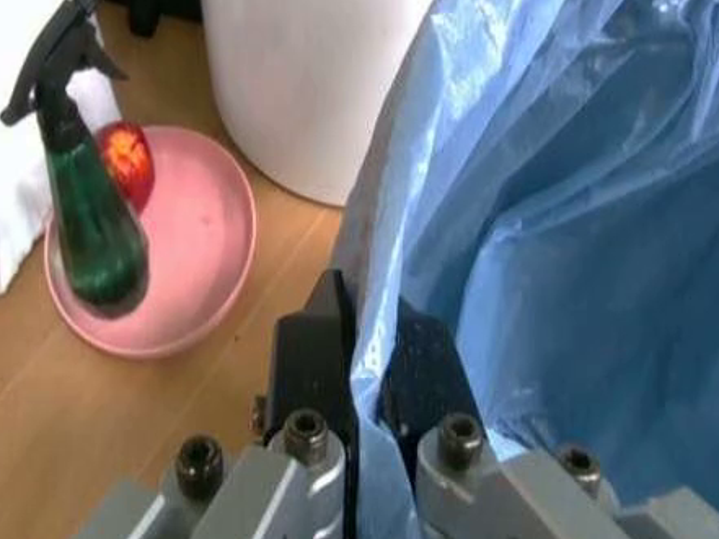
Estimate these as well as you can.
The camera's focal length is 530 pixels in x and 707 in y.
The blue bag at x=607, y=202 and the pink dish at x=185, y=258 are 422 mm apart.
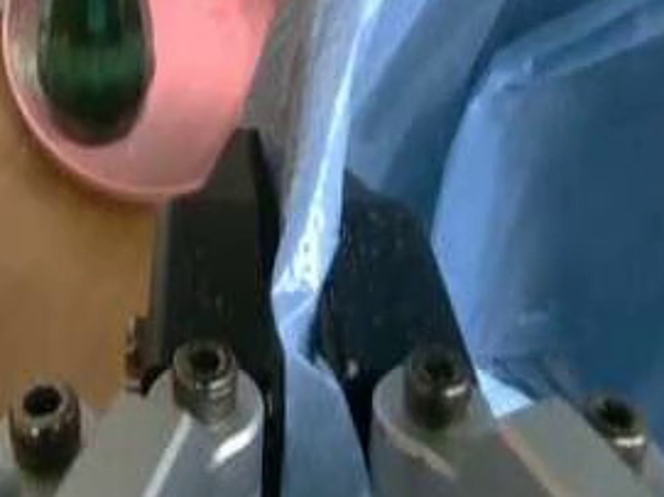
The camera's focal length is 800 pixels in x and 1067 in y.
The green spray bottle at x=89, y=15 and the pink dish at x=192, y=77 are 111 mm apart.
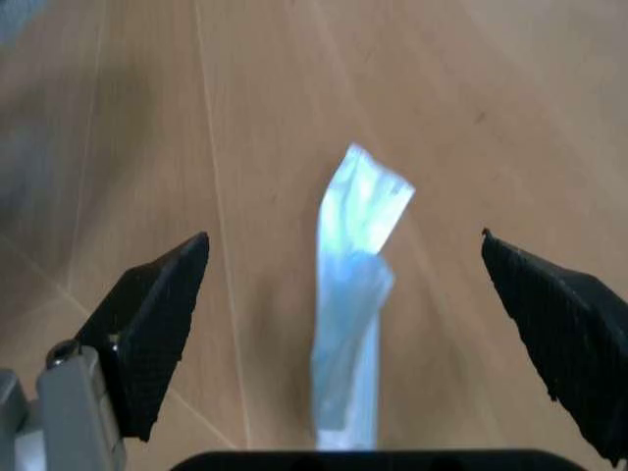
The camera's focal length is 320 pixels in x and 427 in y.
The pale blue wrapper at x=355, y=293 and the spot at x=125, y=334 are 162 mm apart.
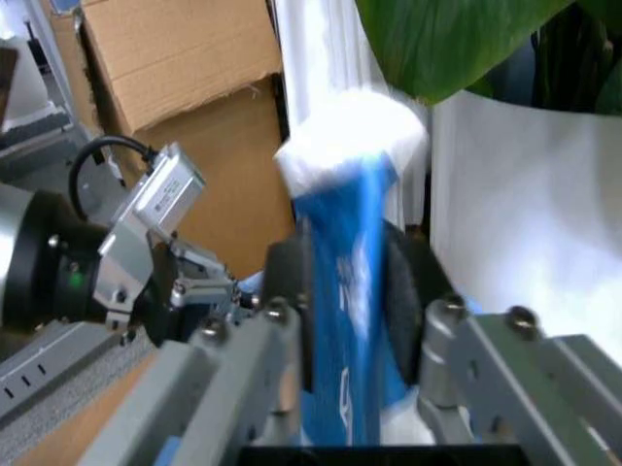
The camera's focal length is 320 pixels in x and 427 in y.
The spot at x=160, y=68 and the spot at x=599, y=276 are 686 mm apart.
